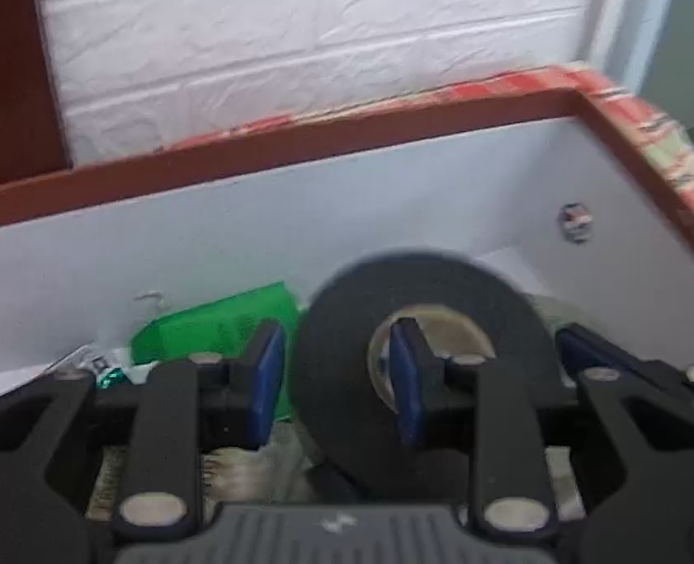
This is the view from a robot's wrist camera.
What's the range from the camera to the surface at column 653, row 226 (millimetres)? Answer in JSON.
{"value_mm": 230}
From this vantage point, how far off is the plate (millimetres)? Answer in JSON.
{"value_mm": null}
